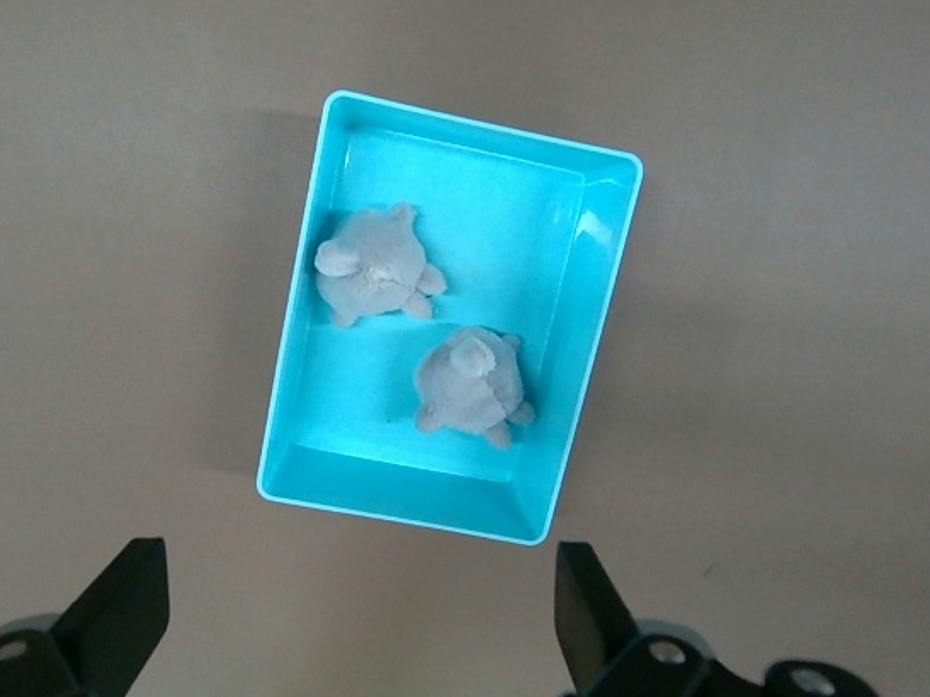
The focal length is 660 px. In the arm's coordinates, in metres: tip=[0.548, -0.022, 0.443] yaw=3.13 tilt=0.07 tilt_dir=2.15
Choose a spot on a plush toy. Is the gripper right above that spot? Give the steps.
Plush toy: at (373, 267)
Spot straight below the gripper: (372, 325)
Gap right in the picture ≈ 0.002 m
Gap up in the picture ≈ 0.057 m
Picture right, in the arm's axes = (cos(yaw), sin(yaw)) = (cos(3.13), sin(3.13)) = (-1.000, 0.012)
Picture up, in the arm's axes = (-sin(yaw), cos(yaw)) = (-0.012, -1.000)
Move = gap right × picture right + gap up × picture up = 0.002 × (-1.000, 0.012) + 0.057 × (-0.012, -1.000) = (-0.003, -0.057) m
New position = tip + move = (0.548, -0.022) + (-0.003, -0.057) = (0.545, -0.079) m
Length of the move = √((-0.003)² + (-0.057)²) = 0.057 m
Lined up (within 0.02 m)? 0.057 ≥ 0.02, so no
